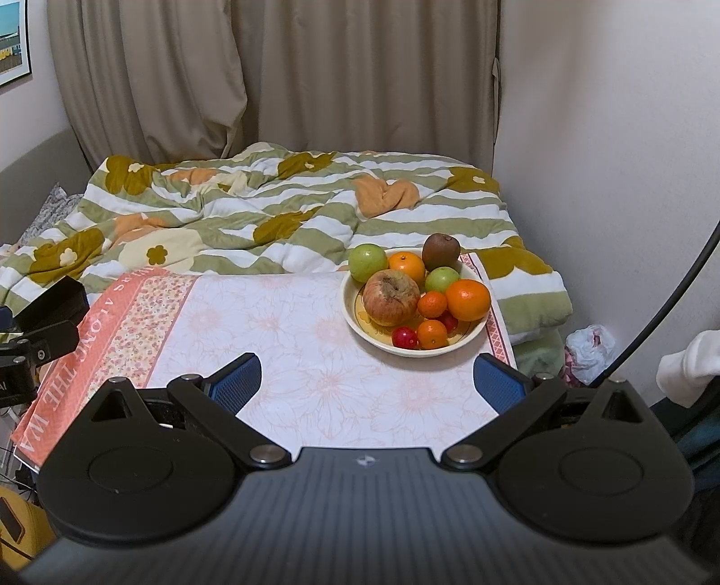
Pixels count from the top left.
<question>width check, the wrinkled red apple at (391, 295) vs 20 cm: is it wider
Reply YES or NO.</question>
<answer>NO.</answer>
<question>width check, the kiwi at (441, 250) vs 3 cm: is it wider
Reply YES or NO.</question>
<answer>YES.</answer>
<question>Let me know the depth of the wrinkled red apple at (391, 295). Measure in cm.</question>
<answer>39.7 cm.</answer>
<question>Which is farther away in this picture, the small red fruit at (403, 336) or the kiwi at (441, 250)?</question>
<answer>The kiwi.</answer>
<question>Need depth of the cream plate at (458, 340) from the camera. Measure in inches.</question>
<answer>16.1 in.</answer>
